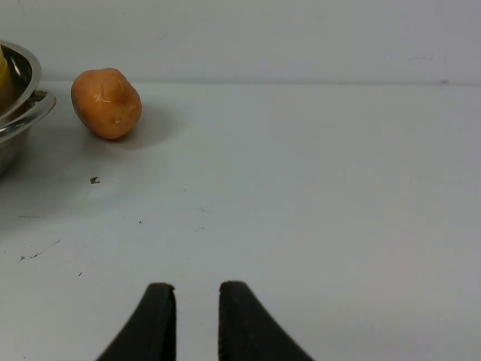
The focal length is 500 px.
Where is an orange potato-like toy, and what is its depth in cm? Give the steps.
Location: (107, 107)
Endpoints: (81, 73), (129, 131)
Size in pixels = √((129 - 81)² + (131 - 73)²) = 75 px
Actual size ≈ 7.0 cm
Distance from the camera = focal length · actual size / size in pixels = 500 · 7.0 / 75 = 46.7 cm
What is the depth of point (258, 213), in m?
0.38
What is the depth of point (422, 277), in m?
0.32
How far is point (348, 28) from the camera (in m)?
0.52
